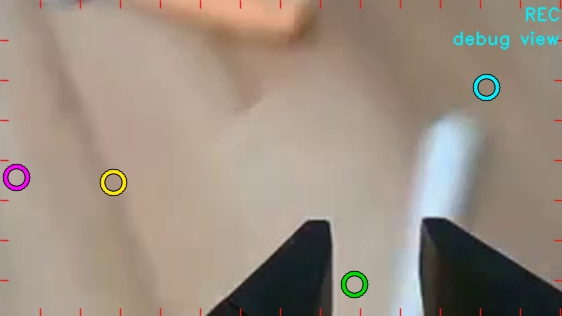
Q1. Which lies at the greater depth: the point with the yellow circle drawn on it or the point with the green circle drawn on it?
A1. The point with the yellow circle drawn on it.

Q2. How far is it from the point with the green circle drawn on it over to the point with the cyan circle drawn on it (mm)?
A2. Around 86 millimeters.

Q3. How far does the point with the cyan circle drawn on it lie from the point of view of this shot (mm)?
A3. Around 234 millimeters.

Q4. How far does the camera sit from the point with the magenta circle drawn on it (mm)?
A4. Around 331 millimeters.

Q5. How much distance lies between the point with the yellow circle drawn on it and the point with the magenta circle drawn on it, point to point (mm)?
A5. Around 63 millimeters.

